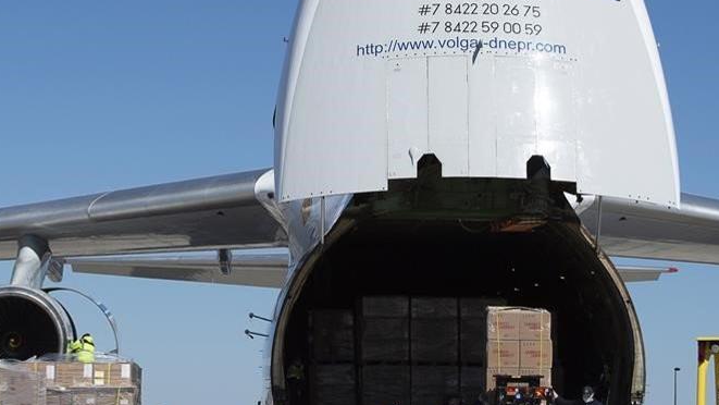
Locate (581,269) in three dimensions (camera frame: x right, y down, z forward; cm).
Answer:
(221, 67, 1593)

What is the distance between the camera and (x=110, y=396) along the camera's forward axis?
41.1 feet

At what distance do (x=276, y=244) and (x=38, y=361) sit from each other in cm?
664

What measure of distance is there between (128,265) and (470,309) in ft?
21.5

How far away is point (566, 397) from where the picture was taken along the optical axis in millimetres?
17922

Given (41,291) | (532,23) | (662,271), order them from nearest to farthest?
(532,23) < (41,291) < (662,271)

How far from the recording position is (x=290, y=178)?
14.3 meters

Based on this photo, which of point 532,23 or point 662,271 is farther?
point 662,271

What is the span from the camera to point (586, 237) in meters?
14.8

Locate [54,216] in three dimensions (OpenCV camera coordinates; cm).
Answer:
(-339, 15, 1761)

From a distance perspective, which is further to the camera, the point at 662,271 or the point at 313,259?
the point at 662,271

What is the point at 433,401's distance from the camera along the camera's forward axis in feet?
59.6

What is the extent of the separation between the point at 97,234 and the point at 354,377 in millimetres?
3407

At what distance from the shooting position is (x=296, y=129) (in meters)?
14.4

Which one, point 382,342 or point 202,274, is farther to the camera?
point 202,274

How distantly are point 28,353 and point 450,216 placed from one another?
5035mm

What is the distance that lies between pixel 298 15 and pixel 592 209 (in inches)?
137

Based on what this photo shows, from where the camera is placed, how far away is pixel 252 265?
2351 cm

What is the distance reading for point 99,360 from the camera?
14.7 m

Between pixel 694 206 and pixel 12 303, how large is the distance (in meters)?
7.41

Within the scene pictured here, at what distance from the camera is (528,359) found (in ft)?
50.8

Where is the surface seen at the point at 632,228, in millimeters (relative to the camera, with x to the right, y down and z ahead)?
(3078, 289, 18015)

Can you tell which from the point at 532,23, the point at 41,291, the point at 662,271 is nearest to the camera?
the point at 532,23
